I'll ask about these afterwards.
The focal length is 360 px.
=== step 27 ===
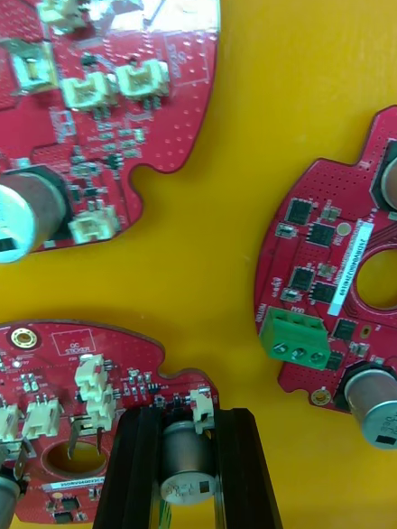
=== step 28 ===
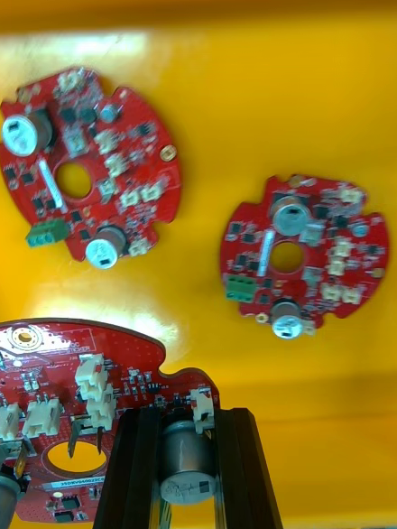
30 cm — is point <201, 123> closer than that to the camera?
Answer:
yes
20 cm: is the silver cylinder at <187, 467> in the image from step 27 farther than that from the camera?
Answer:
no
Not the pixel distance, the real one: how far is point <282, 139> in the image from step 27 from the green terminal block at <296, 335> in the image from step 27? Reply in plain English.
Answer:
Best guess: 5.1 cm.
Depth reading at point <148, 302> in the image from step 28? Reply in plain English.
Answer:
Approximately 21.8 cm.
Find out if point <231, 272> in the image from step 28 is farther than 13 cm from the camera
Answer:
yes
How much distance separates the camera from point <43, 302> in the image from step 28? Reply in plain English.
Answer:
Roughly 21.5 cm from the viewpoint.
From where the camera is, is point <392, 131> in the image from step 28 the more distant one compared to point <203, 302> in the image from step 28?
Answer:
no
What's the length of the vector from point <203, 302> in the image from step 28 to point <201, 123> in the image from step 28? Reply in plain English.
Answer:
I'd say 10.4 cm.
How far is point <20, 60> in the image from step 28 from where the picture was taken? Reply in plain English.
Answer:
Approximately 15.3 cm.
